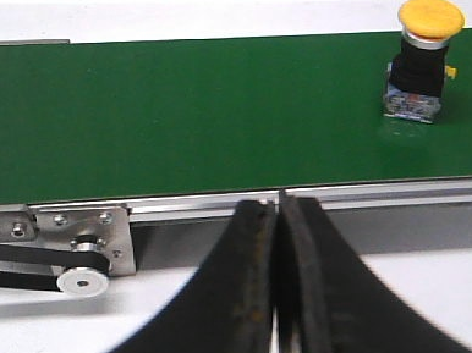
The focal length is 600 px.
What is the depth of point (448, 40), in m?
0.36
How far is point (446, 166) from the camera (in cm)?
36.0
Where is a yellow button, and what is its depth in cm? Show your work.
Position in the image: (432, 17)
Edge pixels: (398, 14), (464, 22)
Span in pixels = sqrt((464 - 398)**2 + (22 - 14)**2) = 66 px
True span ~ 3.9 cm
Distance from the camera = focal length * true span / span in pixels = 600 * 3.9 / 66 = 35.5 cm
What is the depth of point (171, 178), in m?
0.35
